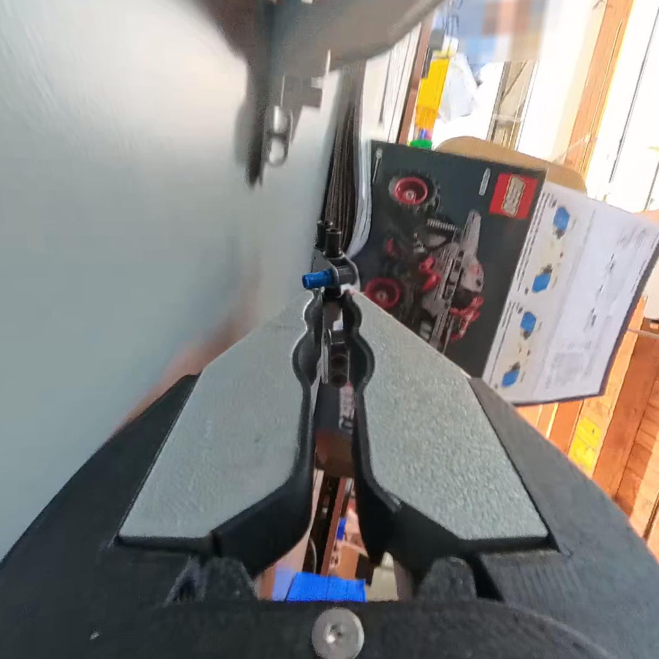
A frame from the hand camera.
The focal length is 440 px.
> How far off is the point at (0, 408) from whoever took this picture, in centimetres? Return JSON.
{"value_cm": 5.6}
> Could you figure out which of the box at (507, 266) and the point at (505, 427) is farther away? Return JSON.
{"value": "box at (507, 266)"}
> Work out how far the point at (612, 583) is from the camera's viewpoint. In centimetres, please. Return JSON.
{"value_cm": 5.8}
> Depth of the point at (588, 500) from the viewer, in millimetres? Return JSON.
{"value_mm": 69}
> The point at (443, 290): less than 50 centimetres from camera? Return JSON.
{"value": true}
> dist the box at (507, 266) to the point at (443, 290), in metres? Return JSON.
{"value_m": 0.053}
